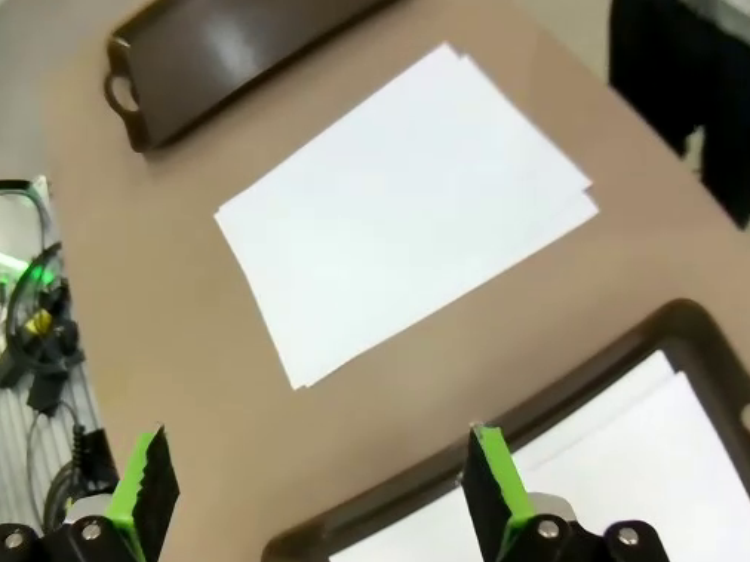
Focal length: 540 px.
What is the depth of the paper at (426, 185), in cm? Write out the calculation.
Real span ~ 29.5 cm
Endpoints: (252, 290), (530, 124)
Span in the image = sqrt((530 - 252)**2 + (290 - 124)**2) = 324 px
Depth = focal length * real span / span in the image = 540 * 29.5 / 324 = 49.2 cm
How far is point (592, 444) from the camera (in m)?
0.34
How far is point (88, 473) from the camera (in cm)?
62.2
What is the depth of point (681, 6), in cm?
44.7
